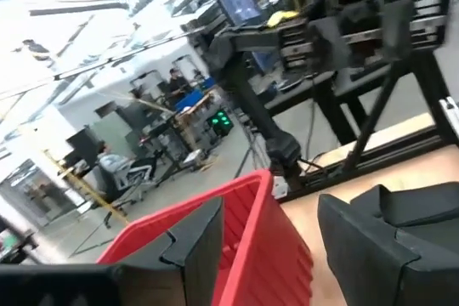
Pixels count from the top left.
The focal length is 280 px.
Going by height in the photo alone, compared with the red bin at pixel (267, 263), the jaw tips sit higher.
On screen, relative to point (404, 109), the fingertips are lower.
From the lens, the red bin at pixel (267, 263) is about 39.0 cm away.
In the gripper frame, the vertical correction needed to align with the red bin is 22.0 cm down.
